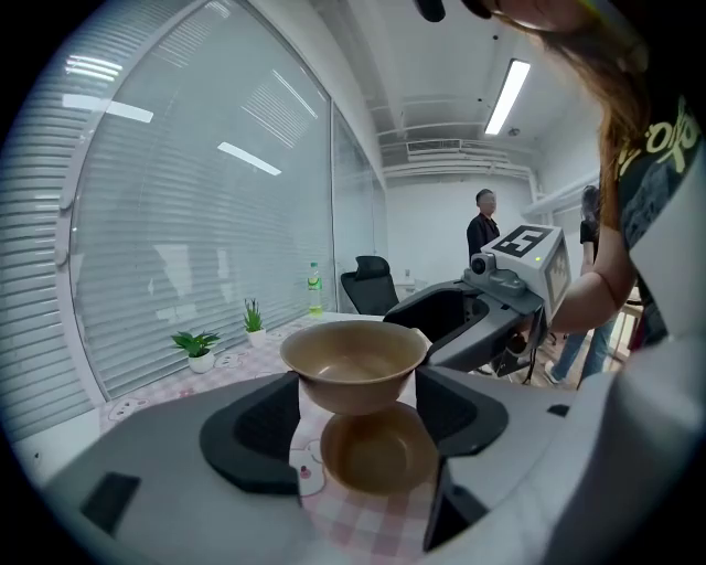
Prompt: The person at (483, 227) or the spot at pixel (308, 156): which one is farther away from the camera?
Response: The person at (483, 227).

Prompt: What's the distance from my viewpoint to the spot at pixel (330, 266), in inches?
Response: Around 40.2 inches.

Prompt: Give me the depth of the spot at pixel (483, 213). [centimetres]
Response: Around 133.3 centimetres.

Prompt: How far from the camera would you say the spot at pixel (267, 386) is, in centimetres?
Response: Around 6.1 centimetres.

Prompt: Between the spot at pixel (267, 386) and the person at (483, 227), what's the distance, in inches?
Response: Around 71.8 inches.

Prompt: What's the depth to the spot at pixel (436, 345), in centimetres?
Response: Around 11.2 centimetres.

